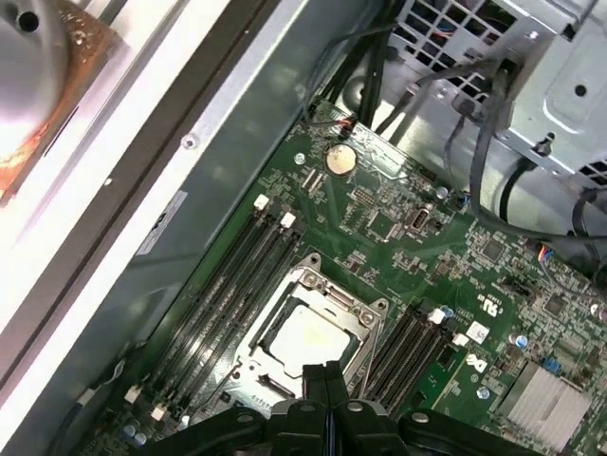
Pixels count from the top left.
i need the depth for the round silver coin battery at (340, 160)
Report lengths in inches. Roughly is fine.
10 inches.
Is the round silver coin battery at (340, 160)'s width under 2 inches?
Yes.
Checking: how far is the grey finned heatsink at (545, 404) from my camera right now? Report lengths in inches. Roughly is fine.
10 inches.
